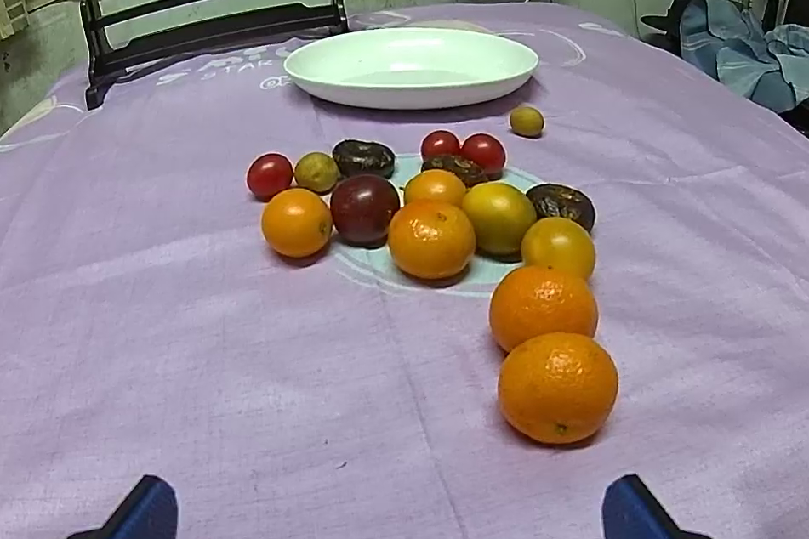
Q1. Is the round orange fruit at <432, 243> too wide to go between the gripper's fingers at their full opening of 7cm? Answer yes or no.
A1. No.

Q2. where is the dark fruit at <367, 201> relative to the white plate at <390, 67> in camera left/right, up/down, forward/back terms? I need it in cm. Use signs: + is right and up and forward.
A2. [-1.3, -22.1, -25.5]

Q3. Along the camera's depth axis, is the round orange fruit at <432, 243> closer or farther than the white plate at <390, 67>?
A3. closer

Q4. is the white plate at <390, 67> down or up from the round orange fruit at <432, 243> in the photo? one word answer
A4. up

